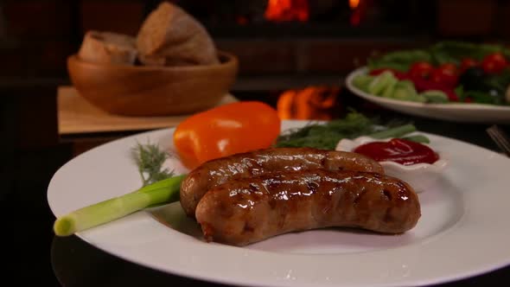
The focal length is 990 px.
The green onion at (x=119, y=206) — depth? 24.0 inches
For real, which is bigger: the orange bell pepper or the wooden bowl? the wooden bowl
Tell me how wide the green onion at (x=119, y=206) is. 0.5 inches
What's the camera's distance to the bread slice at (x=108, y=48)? 36.1 inches
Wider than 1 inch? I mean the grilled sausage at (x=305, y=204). yes
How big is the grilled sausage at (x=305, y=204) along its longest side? 5.5 inches
